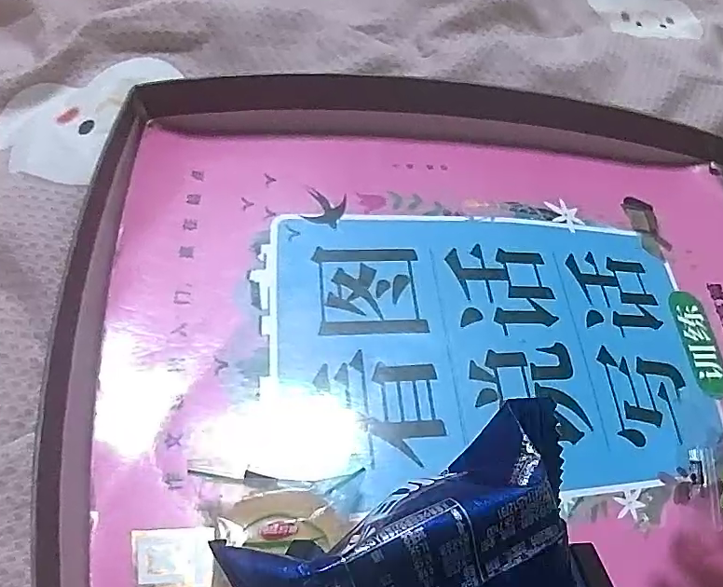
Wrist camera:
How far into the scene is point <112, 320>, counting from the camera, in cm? Around 18.2 centimetres.
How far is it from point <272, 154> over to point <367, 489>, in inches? About 5.6 inches, straight-line.
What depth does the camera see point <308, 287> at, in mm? It's about 201 millimetres away.
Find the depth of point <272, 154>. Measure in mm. Maybe 235 millimetres.
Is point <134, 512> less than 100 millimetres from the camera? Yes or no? no
